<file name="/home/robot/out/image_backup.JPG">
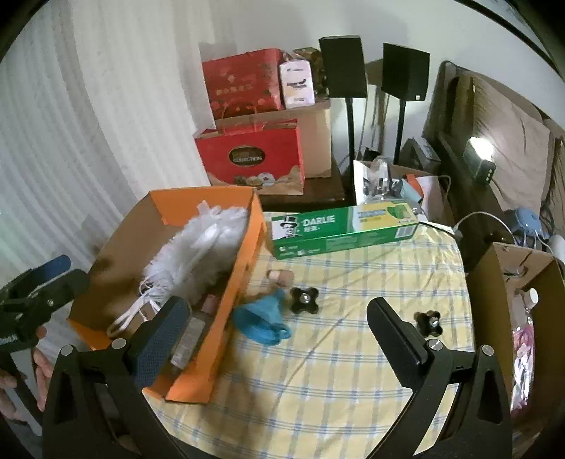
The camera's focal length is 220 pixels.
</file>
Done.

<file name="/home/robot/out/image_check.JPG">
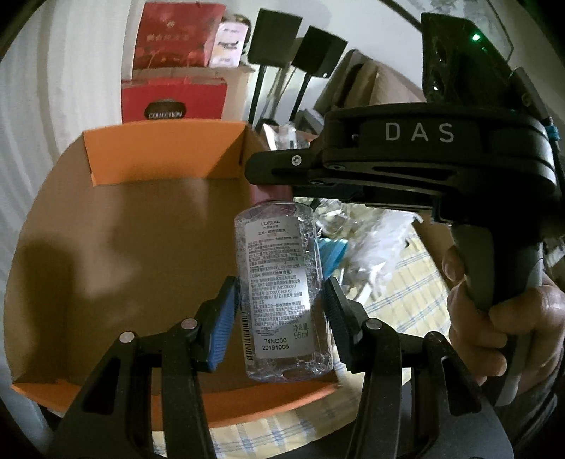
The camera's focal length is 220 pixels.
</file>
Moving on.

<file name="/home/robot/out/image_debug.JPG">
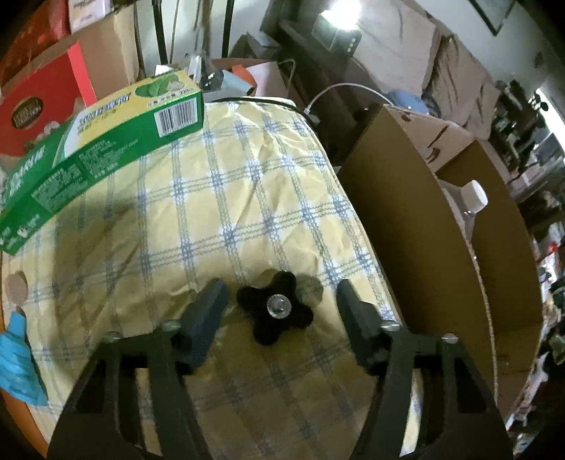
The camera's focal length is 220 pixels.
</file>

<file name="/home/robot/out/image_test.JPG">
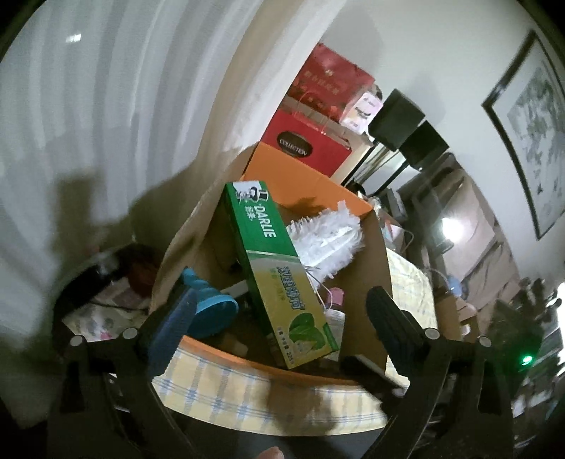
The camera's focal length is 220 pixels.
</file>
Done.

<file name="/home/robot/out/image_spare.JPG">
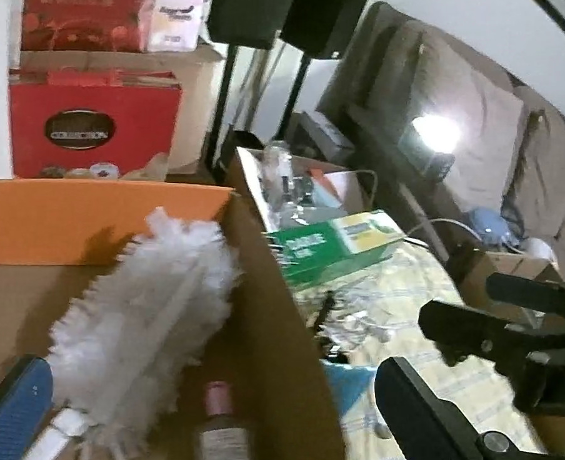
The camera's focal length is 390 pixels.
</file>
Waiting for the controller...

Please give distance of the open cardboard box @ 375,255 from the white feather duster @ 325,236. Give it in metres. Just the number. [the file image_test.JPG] 0.096
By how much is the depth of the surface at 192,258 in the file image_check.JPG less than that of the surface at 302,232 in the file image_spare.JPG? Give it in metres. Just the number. 0.189
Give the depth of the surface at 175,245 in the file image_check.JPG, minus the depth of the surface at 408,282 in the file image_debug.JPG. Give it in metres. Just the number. 0.073
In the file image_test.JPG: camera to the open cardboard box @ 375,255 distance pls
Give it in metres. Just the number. 0.319
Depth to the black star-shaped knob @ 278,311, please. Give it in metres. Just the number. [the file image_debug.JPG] 0.108
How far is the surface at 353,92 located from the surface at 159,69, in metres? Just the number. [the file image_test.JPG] 0.568
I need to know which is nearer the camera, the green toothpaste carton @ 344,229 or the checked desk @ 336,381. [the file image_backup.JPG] checked desk
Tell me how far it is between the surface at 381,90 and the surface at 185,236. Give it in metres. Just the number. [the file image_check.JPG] 1.057
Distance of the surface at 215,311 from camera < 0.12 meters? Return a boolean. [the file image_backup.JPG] False
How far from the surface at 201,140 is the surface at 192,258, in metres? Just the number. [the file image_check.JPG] 0.155
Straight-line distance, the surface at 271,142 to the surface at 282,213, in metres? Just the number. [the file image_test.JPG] 0.340
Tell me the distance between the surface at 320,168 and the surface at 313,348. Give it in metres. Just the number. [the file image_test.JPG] 0.593
